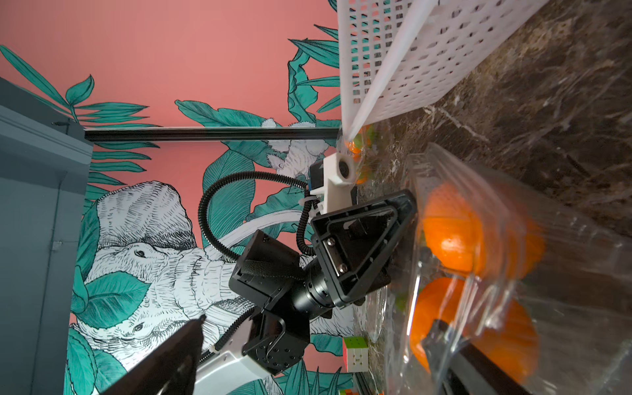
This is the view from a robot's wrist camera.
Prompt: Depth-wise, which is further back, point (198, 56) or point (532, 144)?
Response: point (198, 56)

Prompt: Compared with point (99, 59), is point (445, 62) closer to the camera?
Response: yep

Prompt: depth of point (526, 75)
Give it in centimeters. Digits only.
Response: 15.8

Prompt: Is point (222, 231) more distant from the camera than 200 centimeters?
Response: nope

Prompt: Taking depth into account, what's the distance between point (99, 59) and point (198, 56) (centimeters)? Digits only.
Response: 24.0

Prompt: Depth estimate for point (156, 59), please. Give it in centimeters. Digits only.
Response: 52.4

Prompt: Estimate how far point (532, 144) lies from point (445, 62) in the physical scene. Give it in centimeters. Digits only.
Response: 8.2

